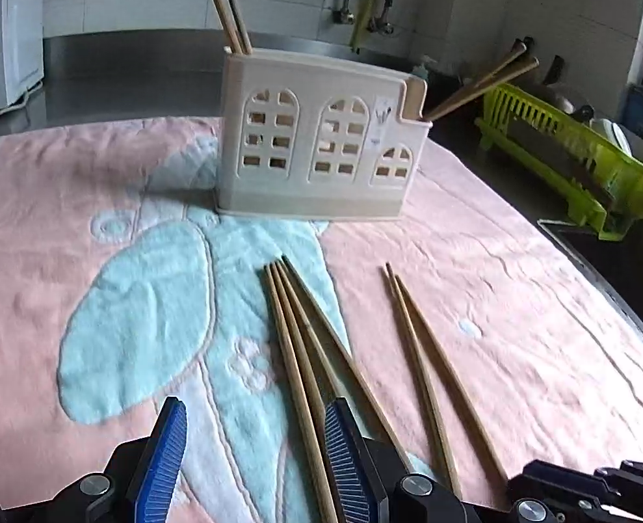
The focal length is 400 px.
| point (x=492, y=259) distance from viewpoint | 40.0cm. |
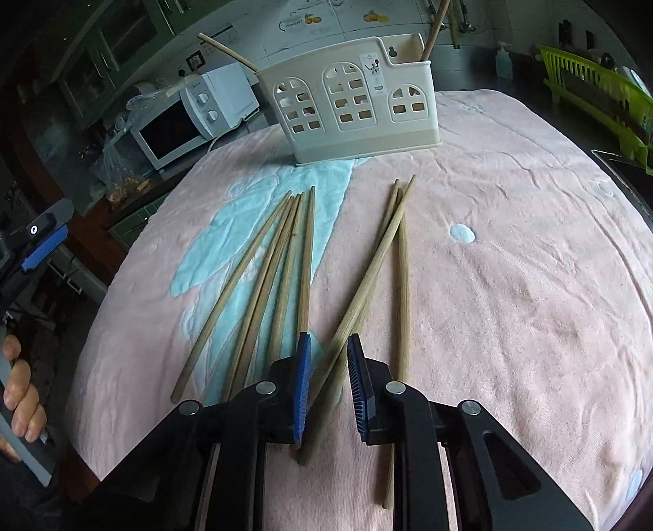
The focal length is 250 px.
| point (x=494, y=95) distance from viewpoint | 33.5cm. |
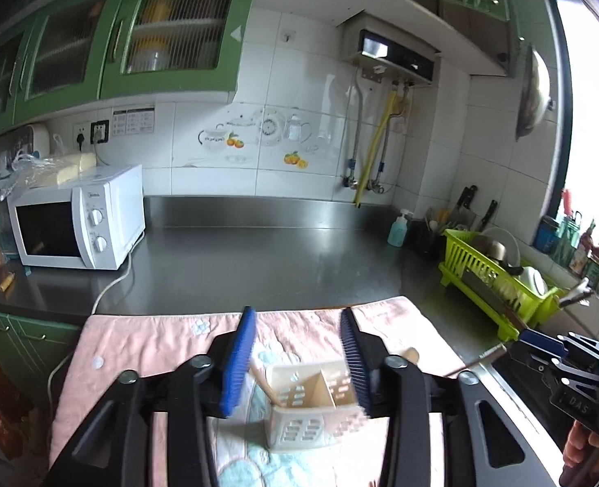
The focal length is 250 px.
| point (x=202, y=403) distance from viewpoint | 6.0cm. |
